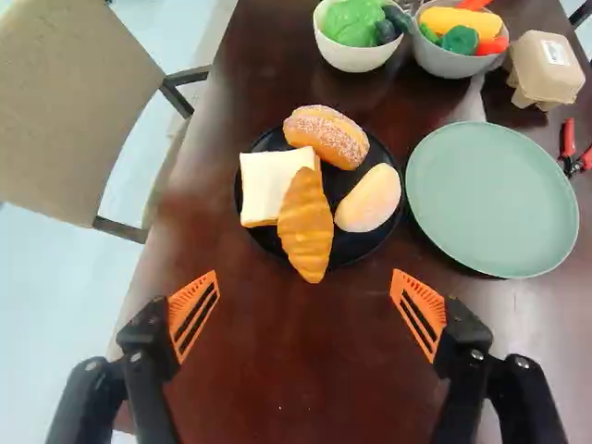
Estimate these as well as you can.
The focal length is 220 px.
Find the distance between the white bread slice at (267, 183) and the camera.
313mm
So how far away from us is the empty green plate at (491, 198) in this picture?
337mm
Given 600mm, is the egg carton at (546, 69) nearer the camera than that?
Yes
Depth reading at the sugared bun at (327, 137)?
316mm
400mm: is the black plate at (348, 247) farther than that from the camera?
No
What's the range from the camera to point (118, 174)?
1251mm
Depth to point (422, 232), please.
327mm
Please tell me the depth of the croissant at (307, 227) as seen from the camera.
255mm
